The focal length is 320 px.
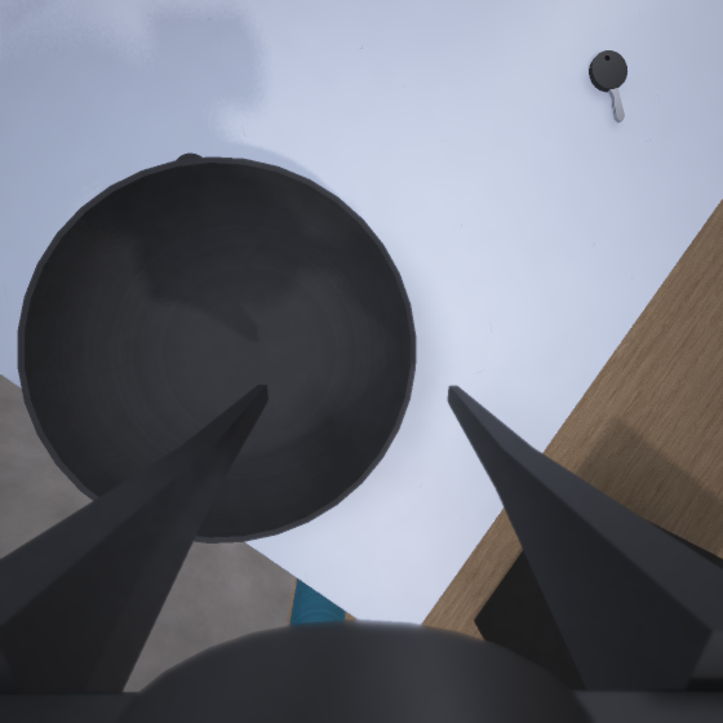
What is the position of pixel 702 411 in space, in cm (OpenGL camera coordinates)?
(109.9, -16.0, -103.2)

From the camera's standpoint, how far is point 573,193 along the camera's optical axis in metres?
0.232

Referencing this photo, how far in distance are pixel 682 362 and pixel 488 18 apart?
4.118 feet

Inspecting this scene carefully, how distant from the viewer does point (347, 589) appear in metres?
0.219

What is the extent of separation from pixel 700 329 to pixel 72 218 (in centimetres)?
150.8

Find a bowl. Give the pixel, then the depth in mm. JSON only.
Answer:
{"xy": [213, 325], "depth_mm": 207}

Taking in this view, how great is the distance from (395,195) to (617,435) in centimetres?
116.2

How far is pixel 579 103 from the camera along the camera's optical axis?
0.232m

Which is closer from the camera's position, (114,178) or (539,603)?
(114,178)

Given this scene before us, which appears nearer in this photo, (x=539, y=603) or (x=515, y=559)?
(x=539, y=603)

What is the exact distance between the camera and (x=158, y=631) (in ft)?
1.096

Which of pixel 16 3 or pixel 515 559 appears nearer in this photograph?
pixel 16 3

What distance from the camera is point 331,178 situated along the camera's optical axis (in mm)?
217

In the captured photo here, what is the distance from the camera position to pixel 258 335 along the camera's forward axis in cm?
20.9

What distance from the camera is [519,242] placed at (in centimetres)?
22.8

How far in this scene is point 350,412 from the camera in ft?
0.654

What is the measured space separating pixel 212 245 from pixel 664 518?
4.783ft

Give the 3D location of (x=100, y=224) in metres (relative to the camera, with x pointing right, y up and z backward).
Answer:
(-0.132, 0.070, -0.162)

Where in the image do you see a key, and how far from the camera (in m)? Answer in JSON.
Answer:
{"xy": [610, 78], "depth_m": 0.230}
